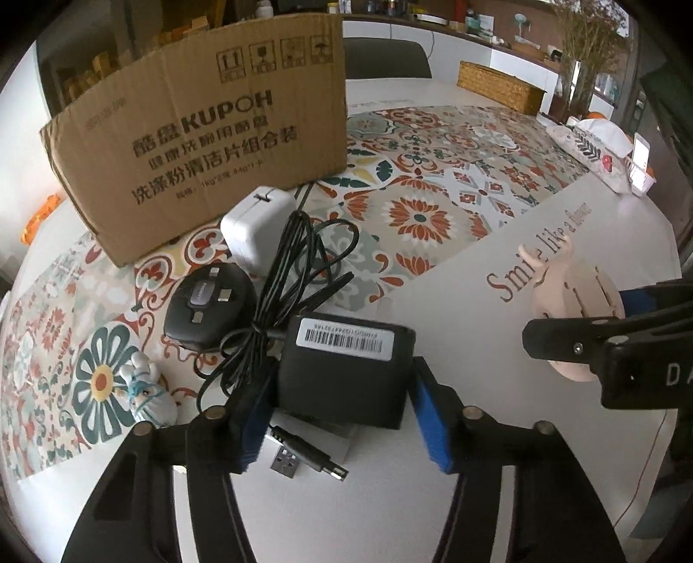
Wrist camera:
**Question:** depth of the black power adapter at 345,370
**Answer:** 9.7 cm

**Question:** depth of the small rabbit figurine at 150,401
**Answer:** 9.8 cm

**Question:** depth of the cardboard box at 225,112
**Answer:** 13.5 cm

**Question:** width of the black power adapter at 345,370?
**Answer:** 5.1 cm

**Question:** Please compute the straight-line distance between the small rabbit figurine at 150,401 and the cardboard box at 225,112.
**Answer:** 18.0 cm

